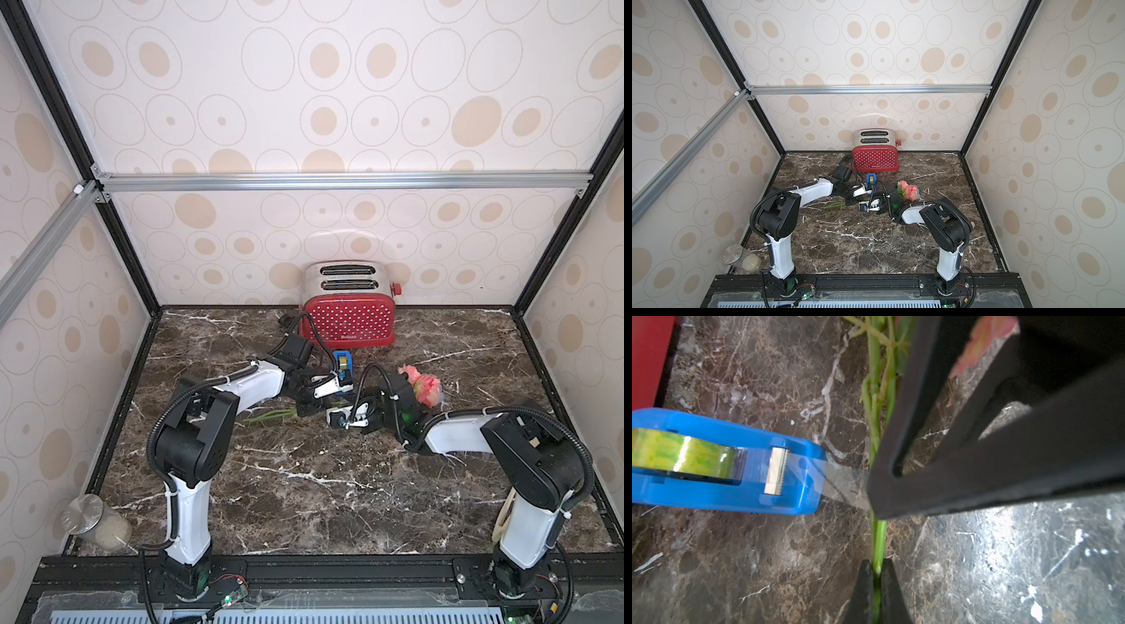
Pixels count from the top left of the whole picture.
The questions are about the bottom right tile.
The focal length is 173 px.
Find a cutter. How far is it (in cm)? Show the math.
Location: (776, 470)
Edges: (772, 494), (780, 447)
Size in pixels = √((780 − 772)² + (494 − 447)²) = 48 px
Real size ≈ 2.5 cm
Depth = focal length × real size / size in pixels = 173 × 2.5 / 48 = 9.0 cm
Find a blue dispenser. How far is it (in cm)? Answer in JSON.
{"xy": [725, 466], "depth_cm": 10.5}
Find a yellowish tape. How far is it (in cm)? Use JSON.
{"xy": [685, 455], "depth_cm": 9.1}
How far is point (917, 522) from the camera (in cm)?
12.9
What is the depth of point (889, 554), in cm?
12.7
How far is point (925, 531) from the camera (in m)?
0.127
